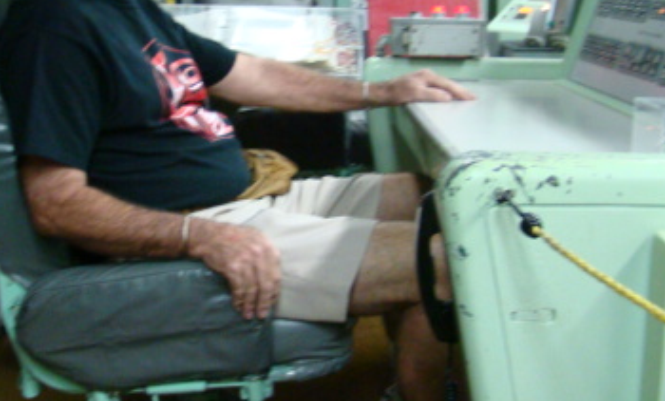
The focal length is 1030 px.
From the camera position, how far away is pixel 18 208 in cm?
148

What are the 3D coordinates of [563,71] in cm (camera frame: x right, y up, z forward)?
(48, 27, 221)

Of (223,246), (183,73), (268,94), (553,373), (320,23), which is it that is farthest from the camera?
(320,23)

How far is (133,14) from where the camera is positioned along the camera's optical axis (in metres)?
1.70

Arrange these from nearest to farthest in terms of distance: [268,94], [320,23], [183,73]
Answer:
[183,73], [268,94], [320,23]

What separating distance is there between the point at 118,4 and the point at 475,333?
2.96 feet

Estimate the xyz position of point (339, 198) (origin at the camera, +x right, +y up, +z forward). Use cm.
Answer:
(1, 0, 196)

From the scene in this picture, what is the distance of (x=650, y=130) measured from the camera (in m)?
1.48

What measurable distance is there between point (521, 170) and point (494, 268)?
0.10 meters

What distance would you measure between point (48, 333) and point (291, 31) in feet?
4.99

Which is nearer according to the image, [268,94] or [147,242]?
[147,242]

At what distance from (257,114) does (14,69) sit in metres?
1.41

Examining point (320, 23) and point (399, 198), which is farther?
point (320, 23)

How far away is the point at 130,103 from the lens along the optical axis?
1577 mm

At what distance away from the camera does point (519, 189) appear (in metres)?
1.06

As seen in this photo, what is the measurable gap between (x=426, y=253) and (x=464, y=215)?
0.21 metres

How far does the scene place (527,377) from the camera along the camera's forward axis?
1088 millimetres

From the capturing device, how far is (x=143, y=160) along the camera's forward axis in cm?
163

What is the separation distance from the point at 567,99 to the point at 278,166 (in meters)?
0.54

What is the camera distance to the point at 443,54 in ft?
7.34

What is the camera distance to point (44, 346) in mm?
1429

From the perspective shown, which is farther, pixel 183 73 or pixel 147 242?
pixel 183 73

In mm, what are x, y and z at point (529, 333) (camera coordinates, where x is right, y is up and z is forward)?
(200, -136, 1082)
